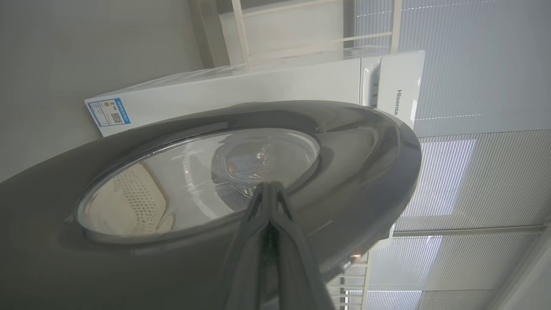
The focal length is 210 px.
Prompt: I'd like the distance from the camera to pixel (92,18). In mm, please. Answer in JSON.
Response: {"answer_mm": 525}

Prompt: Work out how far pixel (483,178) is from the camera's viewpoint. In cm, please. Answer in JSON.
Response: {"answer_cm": 124.7}

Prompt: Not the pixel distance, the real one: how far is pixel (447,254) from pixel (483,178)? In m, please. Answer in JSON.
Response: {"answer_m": 0.674}

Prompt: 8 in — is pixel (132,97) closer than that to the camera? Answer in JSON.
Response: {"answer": false}

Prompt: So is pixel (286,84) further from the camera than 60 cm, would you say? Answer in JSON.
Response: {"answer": false}

